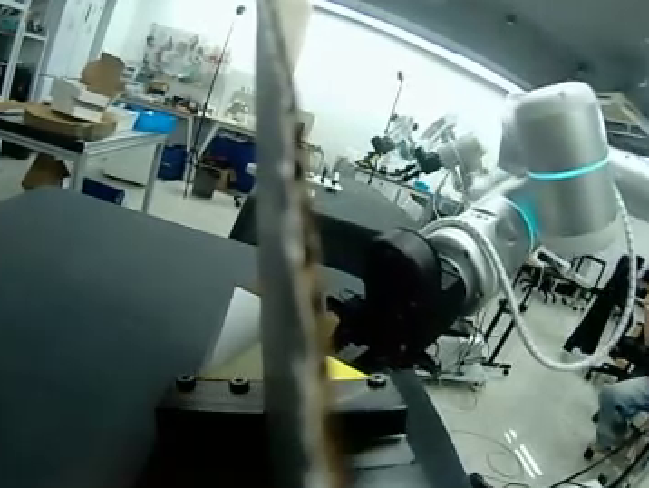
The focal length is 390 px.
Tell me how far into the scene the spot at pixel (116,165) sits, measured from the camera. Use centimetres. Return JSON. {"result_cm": 331.0}
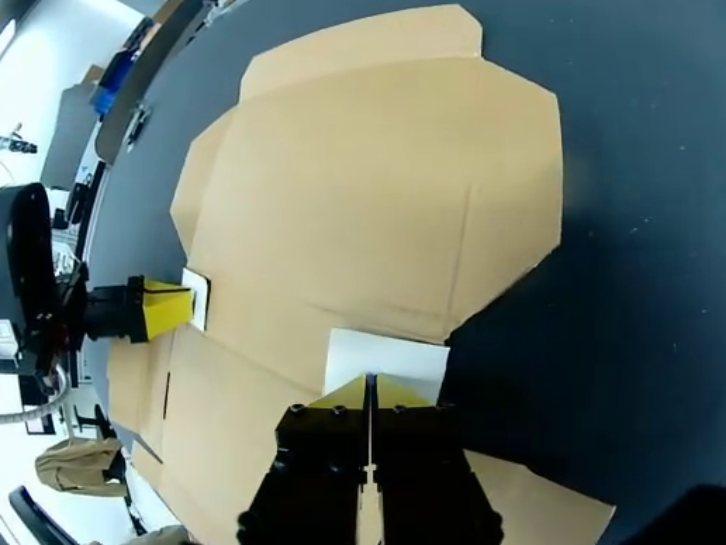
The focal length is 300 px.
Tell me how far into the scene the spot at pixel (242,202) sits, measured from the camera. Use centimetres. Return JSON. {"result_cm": 17.1}
